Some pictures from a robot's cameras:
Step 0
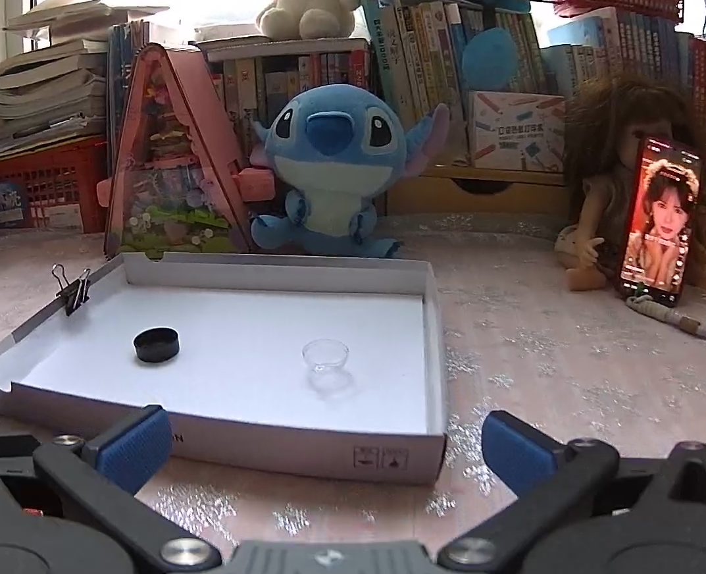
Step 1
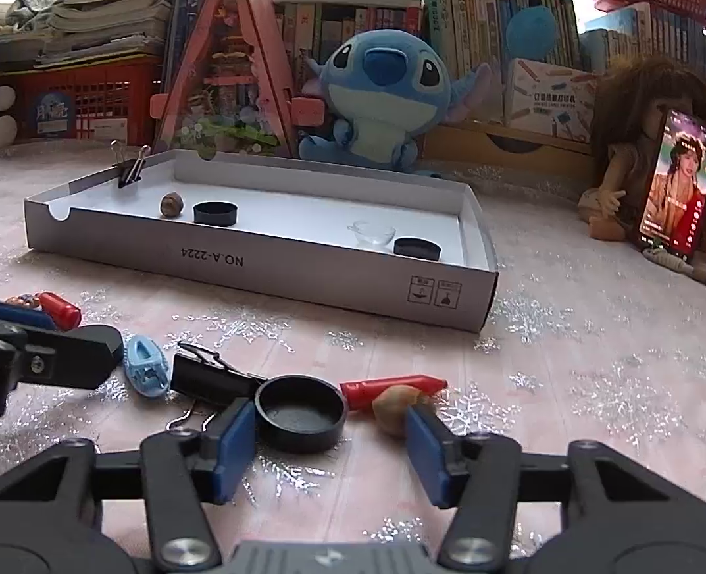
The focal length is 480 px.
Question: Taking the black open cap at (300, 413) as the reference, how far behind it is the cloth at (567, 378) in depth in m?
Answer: Around 0.047 m, I think.

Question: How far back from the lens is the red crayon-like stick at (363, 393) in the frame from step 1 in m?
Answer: 0.182 m or so.

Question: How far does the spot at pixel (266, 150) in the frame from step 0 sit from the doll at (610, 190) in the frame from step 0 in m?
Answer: I'd say 0.379 m.

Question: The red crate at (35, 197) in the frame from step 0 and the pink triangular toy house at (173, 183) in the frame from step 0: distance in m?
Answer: approx 0.280 m

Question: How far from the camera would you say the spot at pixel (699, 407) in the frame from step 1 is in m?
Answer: 0.201 m or so.

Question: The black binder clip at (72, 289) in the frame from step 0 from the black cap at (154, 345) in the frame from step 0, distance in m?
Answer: They're about 0.106 m apart.

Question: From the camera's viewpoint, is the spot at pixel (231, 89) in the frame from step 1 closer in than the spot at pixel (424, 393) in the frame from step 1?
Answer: No

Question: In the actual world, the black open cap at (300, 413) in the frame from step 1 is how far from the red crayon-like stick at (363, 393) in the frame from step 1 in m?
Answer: I get 0.025 m.

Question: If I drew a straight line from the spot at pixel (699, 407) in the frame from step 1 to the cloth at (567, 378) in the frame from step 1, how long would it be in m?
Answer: Somewhere around 0.078 m.

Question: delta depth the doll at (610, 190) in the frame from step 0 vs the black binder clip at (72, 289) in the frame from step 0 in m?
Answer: Around 0.108 m deeper.

